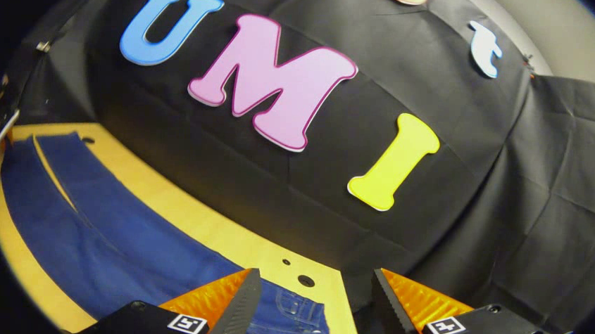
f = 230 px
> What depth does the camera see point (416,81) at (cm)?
49.5
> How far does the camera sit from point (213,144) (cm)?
54.5
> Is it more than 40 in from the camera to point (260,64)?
No
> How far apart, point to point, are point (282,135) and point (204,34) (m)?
0.375
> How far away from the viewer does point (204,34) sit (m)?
0.447
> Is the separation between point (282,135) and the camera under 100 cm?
Yes
